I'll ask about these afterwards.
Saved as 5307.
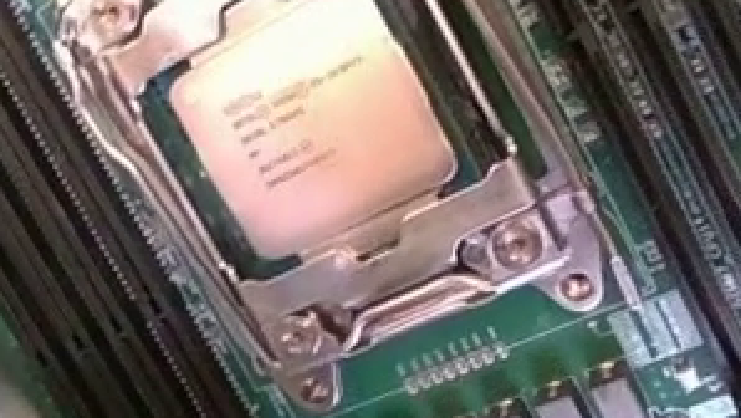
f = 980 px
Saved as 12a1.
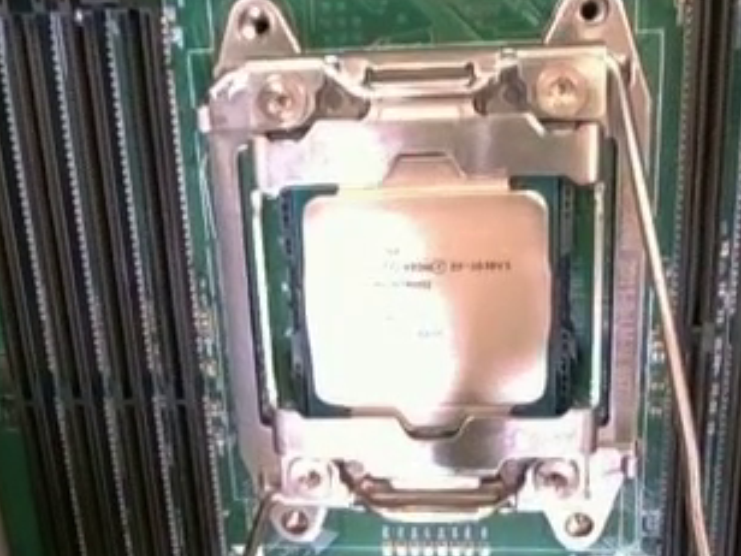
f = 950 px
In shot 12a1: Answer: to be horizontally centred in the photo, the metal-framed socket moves right.
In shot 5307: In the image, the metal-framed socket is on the right.
